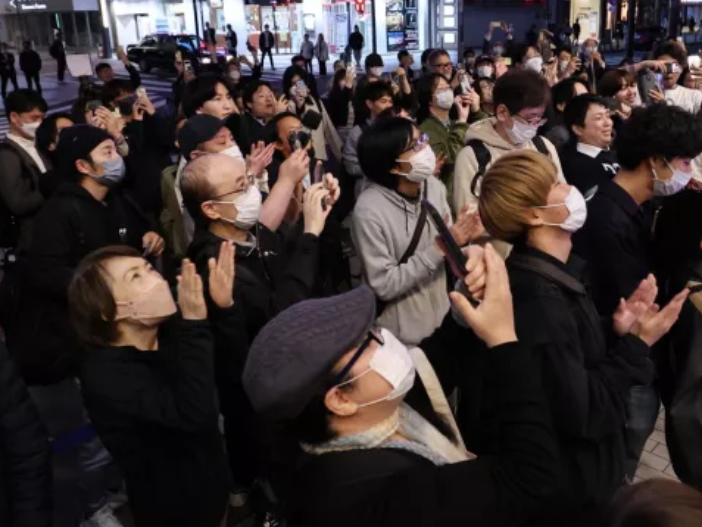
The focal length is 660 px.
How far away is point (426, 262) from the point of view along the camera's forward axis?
125 inches

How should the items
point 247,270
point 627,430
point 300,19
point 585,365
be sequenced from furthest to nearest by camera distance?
point 300,19 → point 247,270 → point 627,430 → point 585,365

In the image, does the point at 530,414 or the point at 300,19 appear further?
the point at 300,19

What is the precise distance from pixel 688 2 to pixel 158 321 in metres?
45.6

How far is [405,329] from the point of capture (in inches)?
127

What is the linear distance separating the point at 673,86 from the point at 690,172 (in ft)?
15.8

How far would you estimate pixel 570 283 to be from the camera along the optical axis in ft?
7.01

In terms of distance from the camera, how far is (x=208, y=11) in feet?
108

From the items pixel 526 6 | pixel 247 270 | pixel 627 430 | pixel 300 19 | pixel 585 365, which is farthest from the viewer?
pixel 526 6

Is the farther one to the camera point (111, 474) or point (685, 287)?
point (111, 474)

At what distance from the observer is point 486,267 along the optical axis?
1736 millimetres

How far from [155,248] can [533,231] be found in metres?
2.30

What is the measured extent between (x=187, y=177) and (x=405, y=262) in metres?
1.11

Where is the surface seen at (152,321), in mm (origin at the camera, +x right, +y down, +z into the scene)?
(-724, 207, 2541)

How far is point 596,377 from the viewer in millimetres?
2056

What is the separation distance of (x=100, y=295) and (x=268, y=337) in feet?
3.52

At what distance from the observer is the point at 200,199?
315 centimetres

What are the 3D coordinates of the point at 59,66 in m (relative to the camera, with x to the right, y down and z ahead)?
(-10.06, -6.91, 23.46)

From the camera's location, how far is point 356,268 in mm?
4859

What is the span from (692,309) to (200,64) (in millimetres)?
13219

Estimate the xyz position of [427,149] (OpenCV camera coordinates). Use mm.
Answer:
(416, -610, 3441)

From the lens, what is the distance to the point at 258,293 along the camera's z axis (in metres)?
3.13

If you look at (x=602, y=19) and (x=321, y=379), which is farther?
(x=602, y=19)
